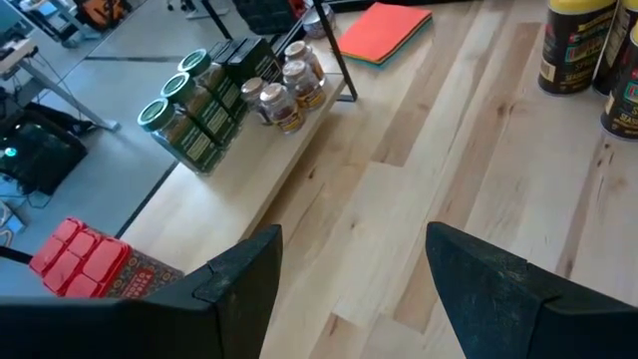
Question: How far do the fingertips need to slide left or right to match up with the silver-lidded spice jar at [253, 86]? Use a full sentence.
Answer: Centering the tool tip on the silver-lidded spice jar at [253, 86] calls for a sideways translation of 0.098 m to the left.

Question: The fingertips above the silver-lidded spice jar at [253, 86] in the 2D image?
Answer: No.

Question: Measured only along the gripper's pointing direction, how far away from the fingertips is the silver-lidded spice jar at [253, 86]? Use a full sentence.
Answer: In the pointing direction, the distance still to close between the jaws and the silver-lidded spice jar at [253, 86] is 0.336 m.

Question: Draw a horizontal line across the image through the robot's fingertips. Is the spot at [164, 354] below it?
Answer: Yes.

